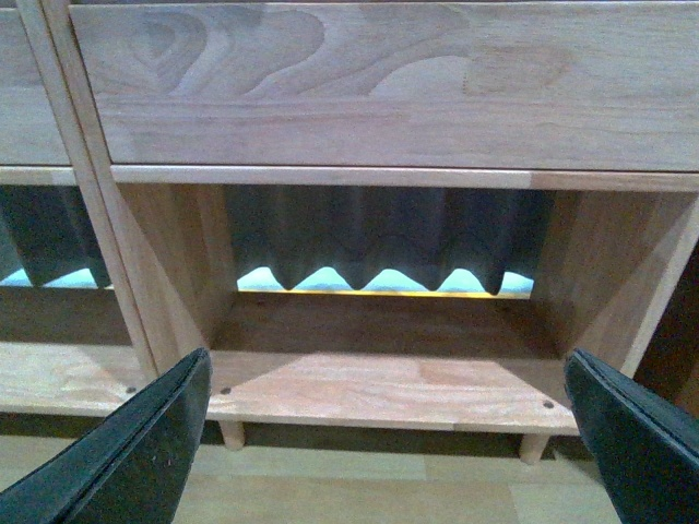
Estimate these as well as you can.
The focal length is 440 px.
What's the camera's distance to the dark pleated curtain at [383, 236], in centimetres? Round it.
82 centimetres
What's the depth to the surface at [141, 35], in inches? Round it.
13 inches
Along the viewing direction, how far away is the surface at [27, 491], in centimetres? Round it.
6 centimetres
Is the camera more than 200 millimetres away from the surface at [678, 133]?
yes
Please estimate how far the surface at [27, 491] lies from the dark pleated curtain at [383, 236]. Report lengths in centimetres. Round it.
77 centimetres
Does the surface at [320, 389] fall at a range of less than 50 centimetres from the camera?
no
